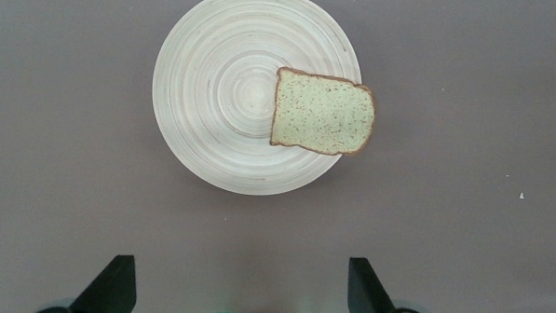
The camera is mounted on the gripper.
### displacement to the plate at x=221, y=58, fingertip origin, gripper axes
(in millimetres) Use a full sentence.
Using the gripper's own axes, the move from the fingertips to the plate is 56 millimetres left, 131 millimetres up and 372 millimetres forward.

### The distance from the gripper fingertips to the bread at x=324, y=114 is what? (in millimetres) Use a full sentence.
The bread at x=324, y=114 is located 361 millimetres from the end effector's fingertips.

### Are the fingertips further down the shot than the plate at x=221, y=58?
Yes.

